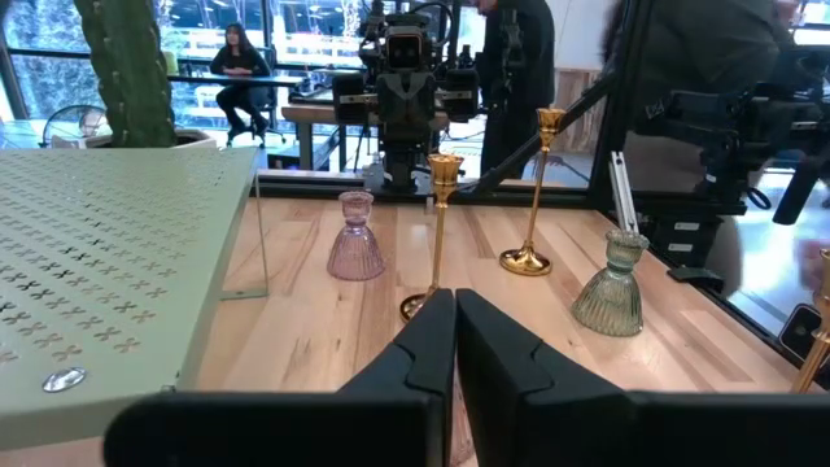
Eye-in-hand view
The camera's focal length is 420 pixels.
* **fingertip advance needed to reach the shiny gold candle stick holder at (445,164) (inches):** 11.0
